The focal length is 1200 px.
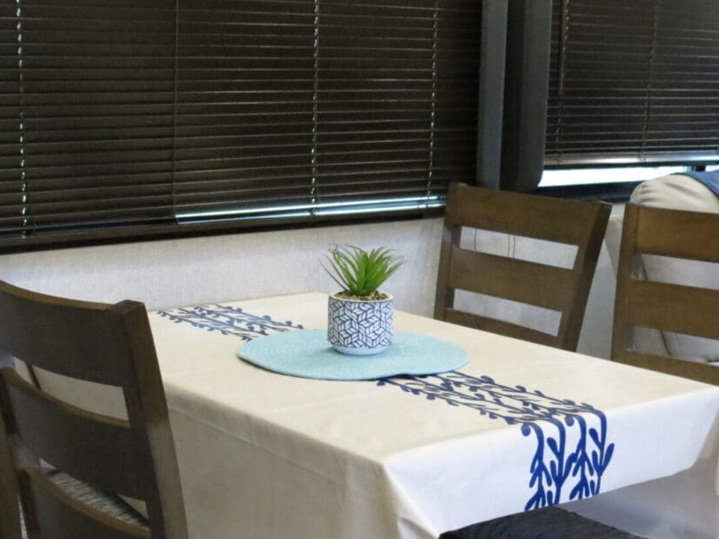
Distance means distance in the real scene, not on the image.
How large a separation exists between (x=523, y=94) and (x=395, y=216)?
48 cm

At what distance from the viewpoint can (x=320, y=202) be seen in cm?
268

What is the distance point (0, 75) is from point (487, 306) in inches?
53.1

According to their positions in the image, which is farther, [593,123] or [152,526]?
[593,123]

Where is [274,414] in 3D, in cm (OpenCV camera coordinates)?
(-12, 20, 161)

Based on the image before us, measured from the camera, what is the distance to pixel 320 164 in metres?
2.67

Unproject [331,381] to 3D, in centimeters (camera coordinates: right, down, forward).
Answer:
(-4, 17, 180)

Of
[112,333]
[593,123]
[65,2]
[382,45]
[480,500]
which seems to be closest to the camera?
[112,333]

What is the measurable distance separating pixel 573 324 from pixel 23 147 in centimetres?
113

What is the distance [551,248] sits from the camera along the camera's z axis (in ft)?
10.4

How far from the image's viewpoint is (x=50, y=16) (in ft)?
7.26

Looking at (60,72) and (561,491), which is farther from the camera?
(60,72)

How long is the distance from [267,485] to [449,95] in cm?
153

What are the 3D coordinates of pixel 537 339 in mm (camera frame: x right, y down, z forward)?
(376, 149, 2540)

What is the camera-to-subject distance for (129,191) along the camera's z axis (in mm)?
2372

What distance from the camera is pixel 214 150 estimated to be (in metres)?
2.49

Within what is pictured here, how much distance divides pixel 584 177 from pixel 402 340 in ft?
4.26

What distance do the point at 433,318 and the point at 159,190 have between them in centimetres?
67

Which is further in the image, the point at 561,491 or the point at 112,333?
the point at 561,491

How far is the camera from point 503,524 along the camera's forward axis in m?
2.05

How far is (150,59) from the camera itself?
2362 millimetres

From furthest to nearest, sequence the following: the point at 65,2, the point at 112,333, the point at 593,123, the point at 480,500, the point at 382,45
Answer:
1. the point at 593,123
2. the point at 382,45
3. the point at 65,2
4. the point at 480,500
5. the point at 112,333

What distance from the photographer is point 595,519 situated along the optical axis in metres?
2.07
